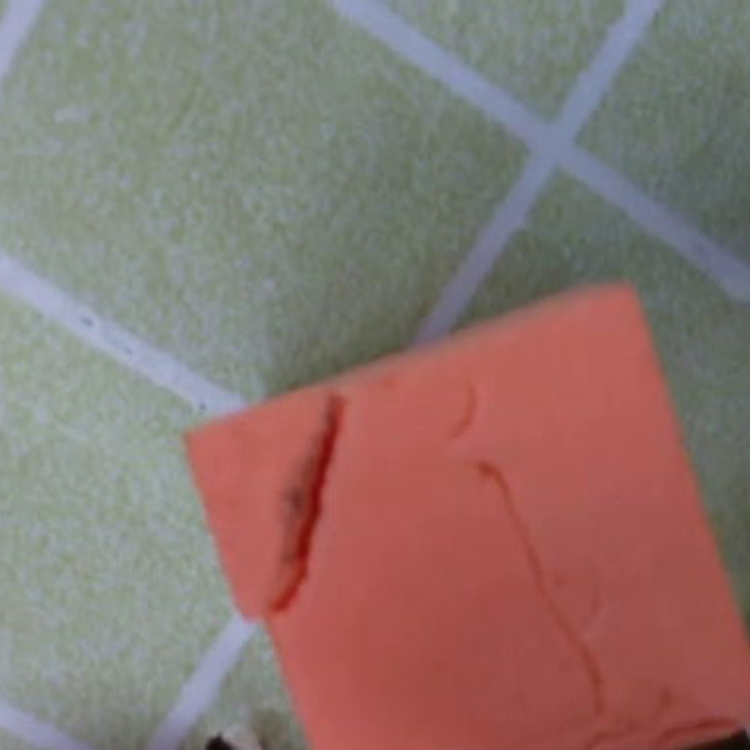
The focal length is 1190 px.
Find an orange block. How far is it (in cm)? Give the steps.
Pixel: (461, 526)
Opposite edges: (275, 644), (697, 496)
Span in pixels = √((697 − 275)² + (644 − 496)²) = 447 px
Actual span ≈ 3.4 cm
Depth = focal length × actual span / span in pixels = 1190 × 3.4 / 447 = 9.1 cm
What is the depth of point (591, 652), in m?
0.092
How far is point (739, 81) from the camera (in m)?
0.130
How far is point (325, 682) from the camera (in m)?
0.091
